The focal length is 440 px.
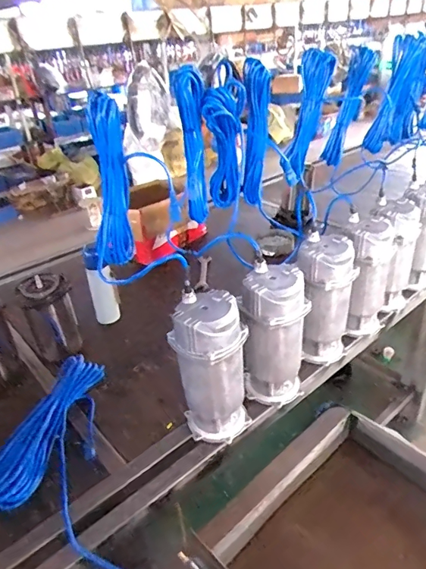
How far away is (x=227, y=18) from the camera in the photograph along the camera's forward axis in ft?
3.47

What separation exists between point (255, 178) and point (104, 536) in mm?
945

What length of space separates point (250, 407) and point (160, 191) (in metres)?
1.19

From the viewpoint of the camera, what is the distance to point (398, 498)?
951mm

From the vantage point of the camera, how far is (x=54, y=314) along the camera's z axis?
3.946ft

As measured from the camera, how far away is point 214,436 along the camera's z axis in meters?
0.91

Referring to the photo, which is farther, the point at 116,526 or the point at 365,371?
the point at 365,371

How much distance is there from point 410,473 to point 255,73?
99.0 cm

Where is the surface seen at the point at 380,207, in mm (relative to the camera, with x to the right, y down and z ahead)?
(444, -204, 1162)

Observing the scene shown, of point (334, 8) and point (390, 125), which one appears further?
point (390, 125)

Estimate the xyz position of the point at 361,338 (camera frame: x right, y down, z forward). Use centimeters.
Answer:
(40.0, 14.5, 117.9)

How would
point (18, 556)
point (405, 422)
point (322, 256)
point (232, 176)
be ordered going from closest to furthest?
point (18, 556) < point (322, 256) < point (232, 176) < point (405, 422)

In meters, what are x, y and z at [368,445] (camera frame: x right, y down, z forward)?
(0.344, 0.356, 0.971)

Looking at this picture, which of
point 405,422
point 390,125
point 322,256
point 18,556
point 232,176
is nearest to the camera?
point 18,556

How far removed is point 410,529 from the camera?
0.93 m

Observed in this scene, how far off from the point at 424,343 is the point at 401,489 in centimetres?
95.6

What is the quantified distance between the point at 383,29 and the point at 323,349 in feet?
3.91

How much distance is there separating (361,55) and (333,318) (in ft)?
2.76

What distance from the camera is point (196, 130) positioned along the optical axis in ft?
3.45

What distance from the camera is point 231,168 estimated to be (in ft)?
3.97

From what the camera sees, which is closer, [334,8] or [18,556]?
[18,556]

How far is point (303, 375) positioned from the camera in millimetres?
1096

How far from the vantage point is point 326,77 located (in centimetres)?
123.8
